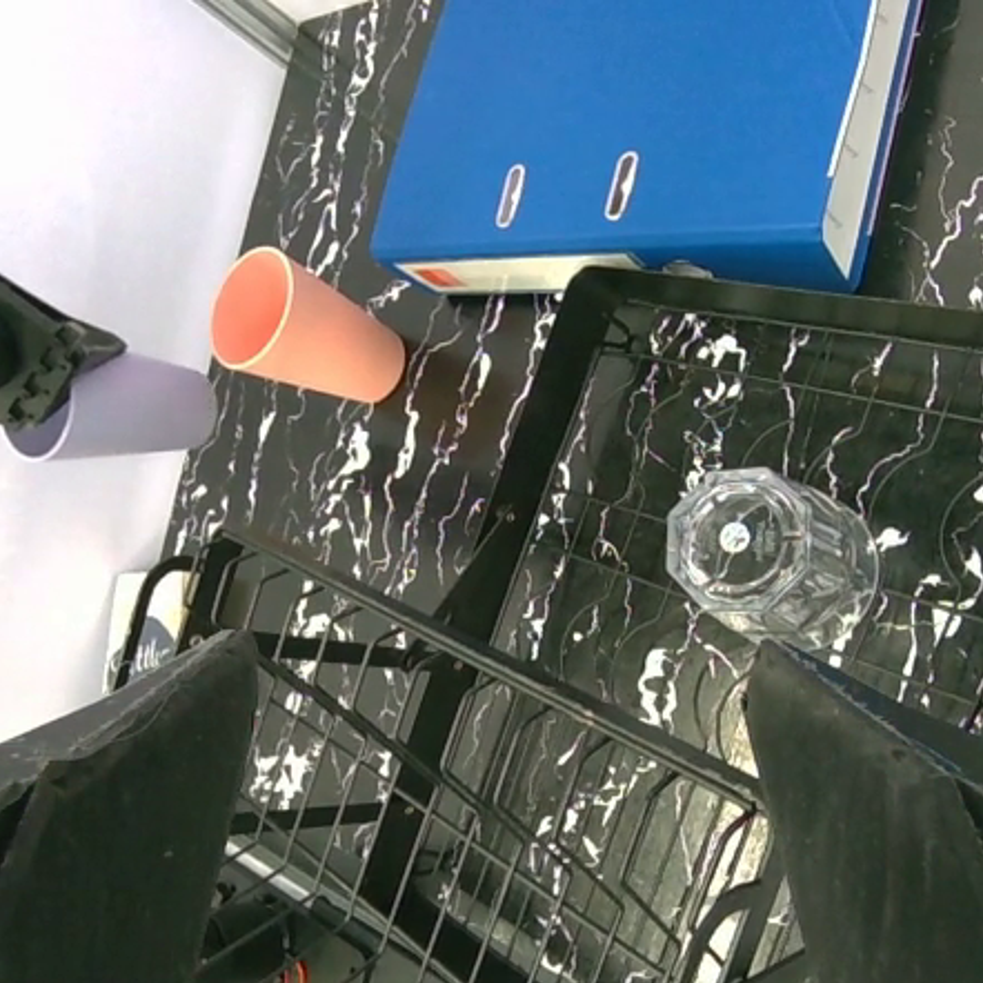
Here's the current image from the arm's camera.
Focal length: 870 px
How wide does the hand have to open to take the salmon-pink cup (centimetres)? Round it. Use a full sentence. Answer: A grasp on the salmon-pink cup requires a jaw opening of about 8 centimeters.
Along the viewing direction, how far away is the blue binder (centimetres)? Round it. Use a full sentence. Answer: The distance between the lens and the blue binder is 46 centimeters.
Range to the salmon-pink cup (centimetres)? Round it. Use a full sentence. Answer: The camera's distance to the salmon-pink cup comes out to 57 centimeters.
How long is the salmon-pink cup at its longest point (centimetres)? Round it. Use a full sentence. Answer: Measured along its longest side, the salmon-pink cup is about 14 centimeters.
